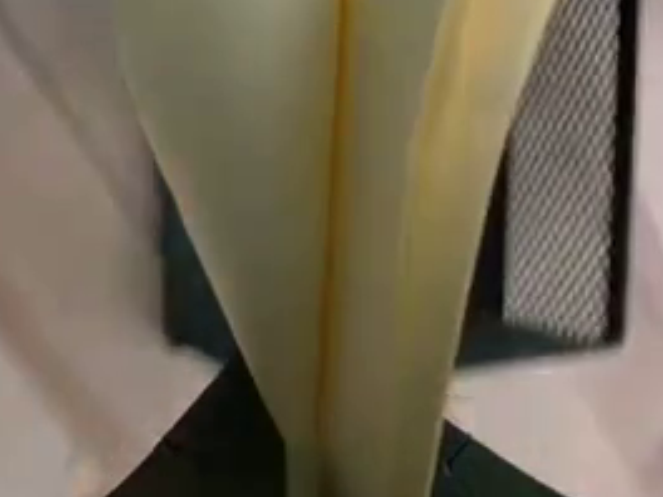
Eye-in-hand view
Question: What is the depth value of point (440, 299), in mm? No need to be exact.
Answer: 71 mm

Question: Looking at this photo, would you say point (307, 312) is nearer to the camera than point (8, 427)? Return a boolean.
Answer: true

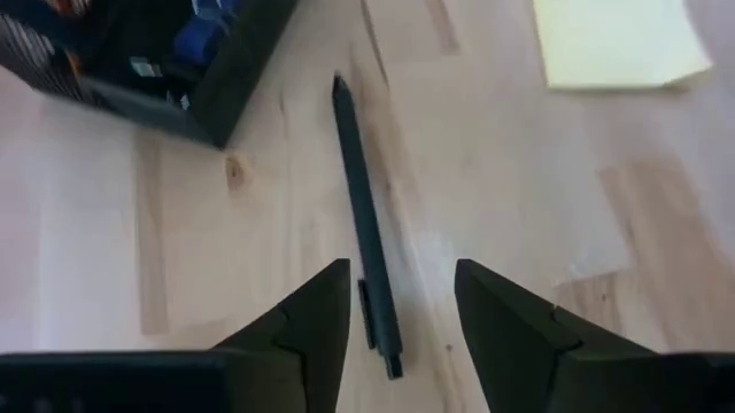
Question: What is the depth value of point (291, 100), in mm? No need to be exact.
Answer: 198 mm

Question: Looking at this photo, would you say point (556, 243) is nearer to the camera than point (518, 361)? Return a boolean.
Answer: false

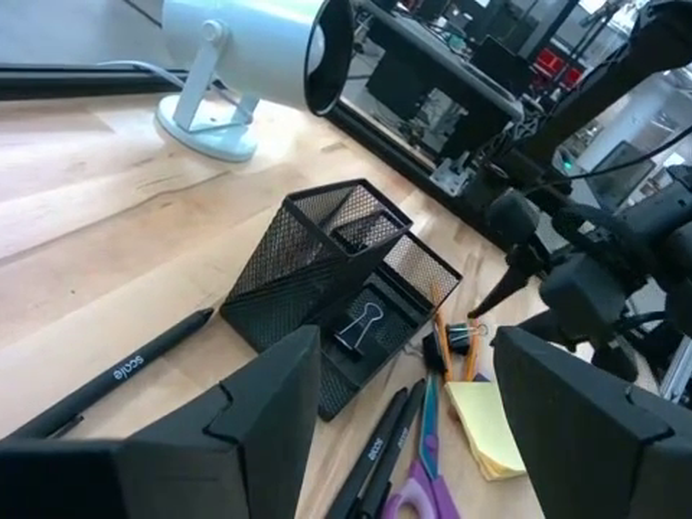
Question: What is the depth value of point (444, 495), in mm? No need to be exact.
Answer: 288 mm

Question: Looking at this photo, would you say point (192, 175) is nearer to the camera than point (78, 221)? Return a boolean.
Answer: false

